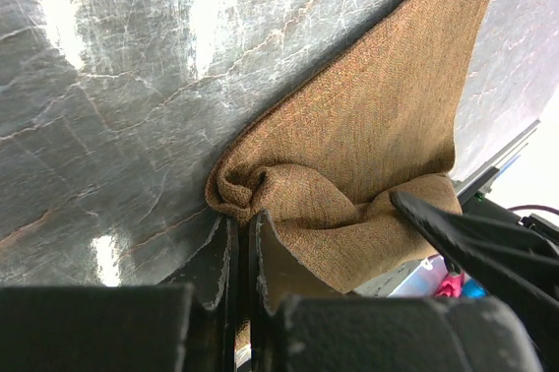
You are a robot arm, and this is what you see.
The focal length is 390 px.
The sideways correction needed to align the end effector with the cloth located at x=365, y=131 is 0.060 m to the right.
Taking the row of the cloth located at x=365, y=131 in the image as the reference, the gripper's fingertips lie below it.
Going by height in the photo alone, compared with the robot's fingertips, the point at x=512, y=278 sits lower.
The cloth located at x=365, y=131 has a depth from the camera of 0.193 m.
